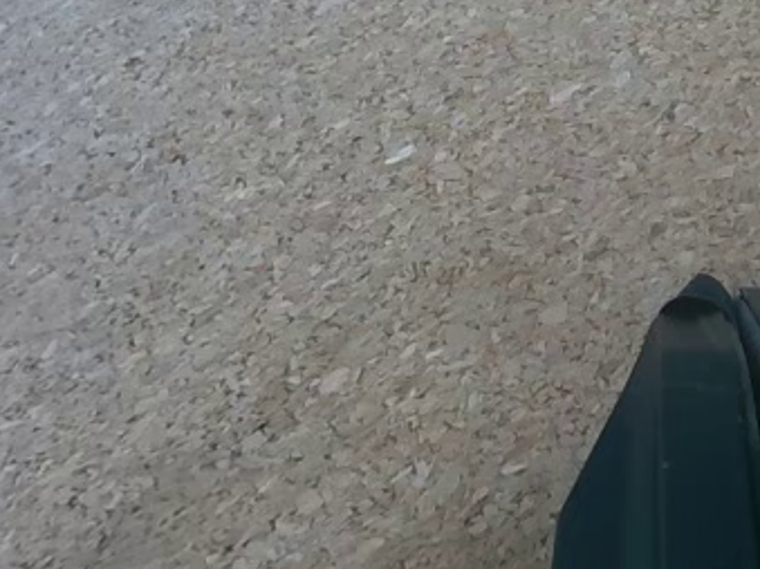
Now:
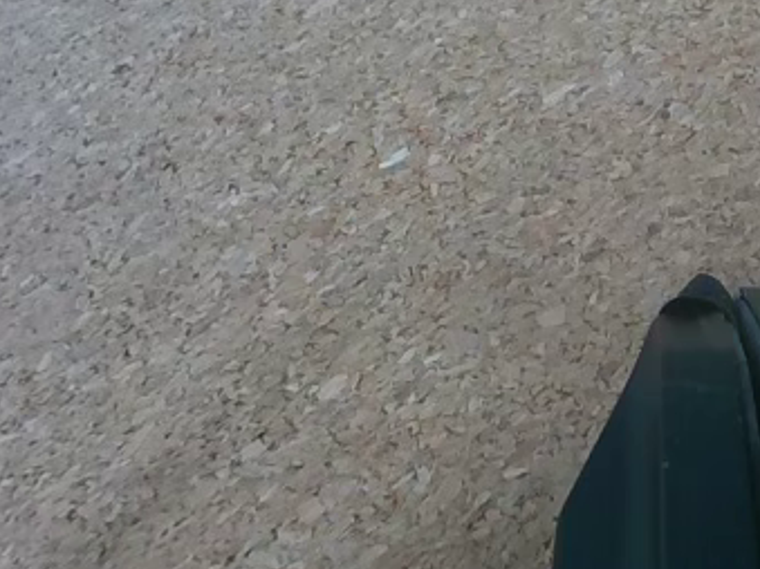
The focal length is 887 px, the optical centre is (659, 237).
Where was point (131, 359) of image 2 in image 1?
[135, 349]
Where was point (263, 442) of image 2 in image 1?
[264, 433]
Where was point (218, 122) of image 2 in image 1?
[227, 115]
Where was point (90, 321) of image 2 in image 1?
[96, 310]
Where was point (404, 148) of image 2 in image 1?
[411, 145]
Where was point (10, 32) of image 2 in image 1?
[24, 23]
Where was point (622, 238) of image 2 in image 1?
[625, 237]
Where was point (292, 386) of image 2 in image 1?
[294, 378]
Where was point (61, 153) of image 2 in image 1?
[72, 144]
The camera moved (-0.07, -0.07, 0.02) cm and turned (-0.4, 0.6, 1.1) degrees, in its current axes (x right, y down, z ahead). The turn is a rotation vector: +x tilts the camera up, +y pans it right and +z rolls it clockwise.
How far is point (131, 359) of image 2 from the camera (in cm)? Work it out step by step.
Match in image 1: (135, 349)
Lens distortion: small
Without the rotation = (135, 349) rotated by (0.4, -0.6, -1.1) degrees = (125, 354)
Shift in x = 125 - 131 = -6 px, too small to triangulate
Estimated depth ≈ 11.5 cm
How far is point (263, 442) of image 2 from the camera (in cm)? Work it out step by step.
Match in image 1: (264, 433)
Lens distortion: small
Without the rotation = (264, 433) rotated by (0.4, -0.6, -1.1) degrees = (257, 435)
Shift in y = 435 - 442 = -7 px, too small to triangulate
Estimated depth ≈ 10.5 cm
